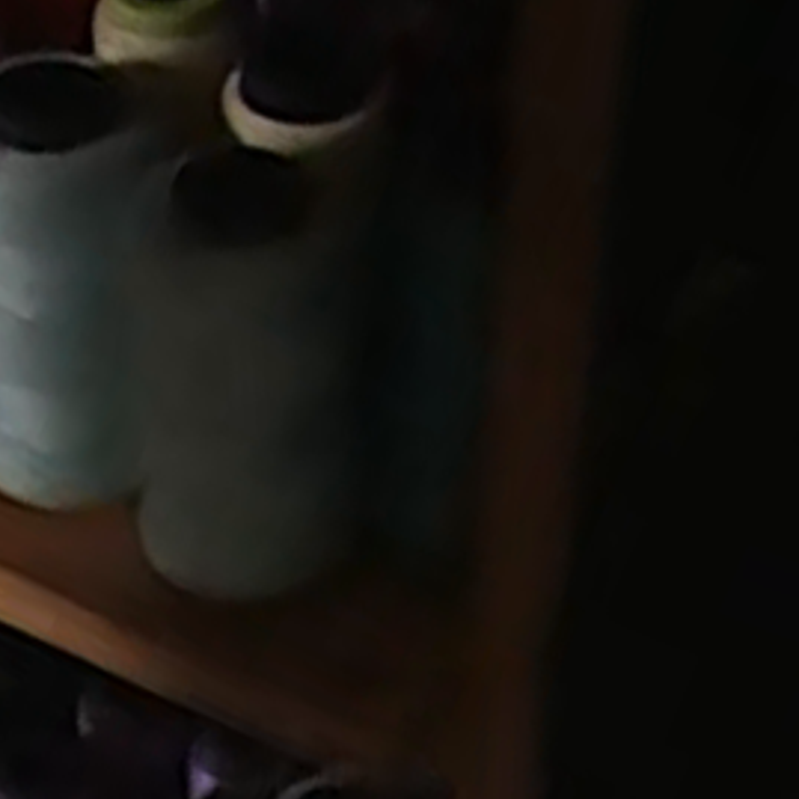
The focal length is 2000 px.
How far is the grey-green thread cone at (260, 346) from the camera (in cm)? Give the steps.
Opposite edges: (248, 147), (245, 603)
Physical span ≈ 10.5 cm
Span in pixels = √((248 - 245)² + (603 - 147)²) = 456 px
Distance from the camera = focal length × physical span / span in pixels = 2000 × 10.5 / 456 = 46.1 cm
